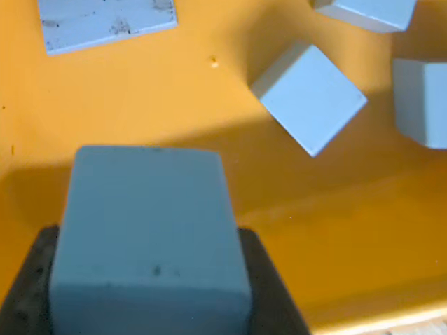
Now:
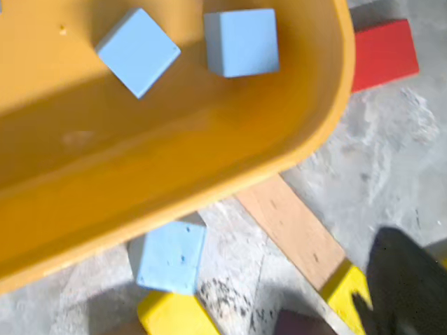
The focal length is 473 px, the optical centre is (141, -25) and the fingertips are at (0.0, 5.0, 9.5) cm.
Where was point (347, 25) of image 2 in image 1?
out of view
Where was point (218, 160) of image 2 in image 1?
[421, 261]
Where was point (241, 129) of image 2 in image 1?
out of view
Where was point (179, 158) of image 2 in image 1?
[356, 240]
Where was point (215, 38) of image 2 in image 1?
[413, 95]
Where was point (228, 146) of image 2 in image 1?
[434, 243]
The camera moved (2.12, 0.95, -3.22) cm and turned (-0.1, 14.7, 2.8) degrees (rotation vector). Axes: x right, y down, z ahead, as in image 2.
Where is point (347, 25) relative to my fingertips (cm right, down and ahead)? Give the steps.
In image 1: out of view, so can't triangulate
Depth ≈ 21.0 cm
Right of the camera = (x - centre x) × depth / focal length = (347 - 141) × 21.0 / 473 = 9.1 cm
Down from the camera = (y - centre y) × depth / focal length = (25 - (-25)) × 21.0 / 473 = 2.2 cm
Offset = (right, down, depth) - fingertips = (9.1, 2.2, 21.0) - (0.0, 5.0, 9.5) = (9.1, -2.8, 11.5) cm
Between the fingers? no
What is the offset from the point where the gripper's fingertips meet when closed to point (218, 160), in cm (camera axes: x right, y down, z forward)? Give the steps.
In image 1: (421, 261)
Lens distortion: small
With the camera's turn undone = (421, 261) rotated by (0.1, -14.7, -2.8) degrees = (287, 219)
Parallax in x = 287 - 218 = 69 px
Pixels from centre = 287 - 141 = 146 px
Depth = (focal length × move right - pixels from centre × move ahead) / parallax = (473 × 2.12 - 146 × (-3.22)) / 69 = (1002.76 - (-470.12)) / 69 = 1472.88 / 69 = 21.3 cm
Right of the camera ≈ 3.5 cm
Down from the camera ≈ 7.8 cm
Offset = (right, down, depth) - fingertips = (3.5, 7.8, 21.3) - (0.0, 5.0, 9.5) = (3.5, 2.8, 11.8) cm
Between the fingers? no
